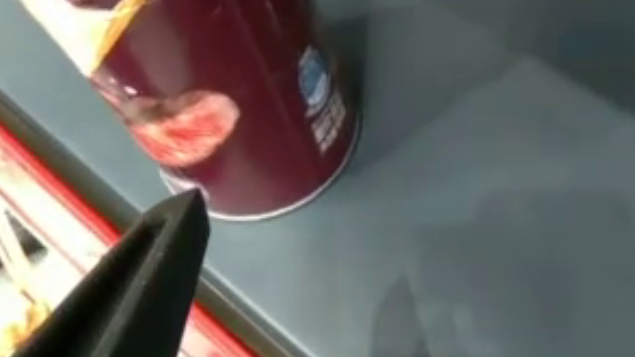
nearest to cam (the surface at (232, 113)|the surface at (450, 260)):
the surface at (232, 113)
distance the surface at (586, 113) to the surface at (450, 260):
3 in
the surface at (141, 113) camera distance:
7 in
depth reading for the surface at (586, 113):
9 in
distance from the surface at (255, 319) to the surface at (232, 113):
3 in
